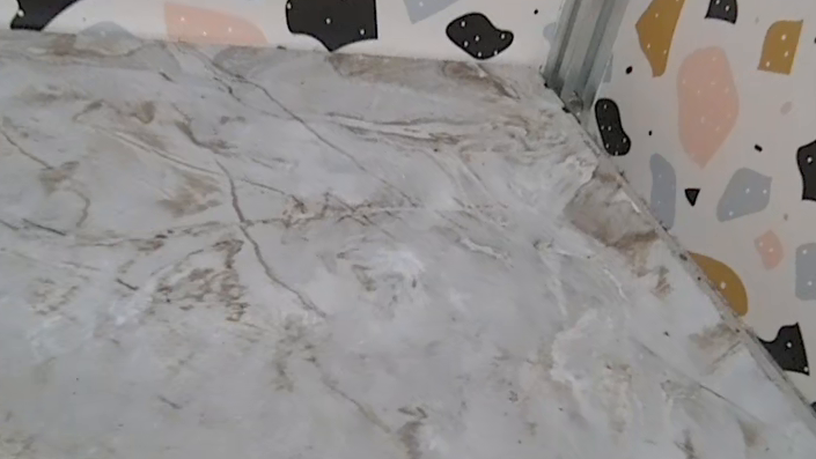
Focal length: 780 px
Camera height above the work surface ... 8 inches
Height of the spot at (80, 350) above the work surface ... 0 inches
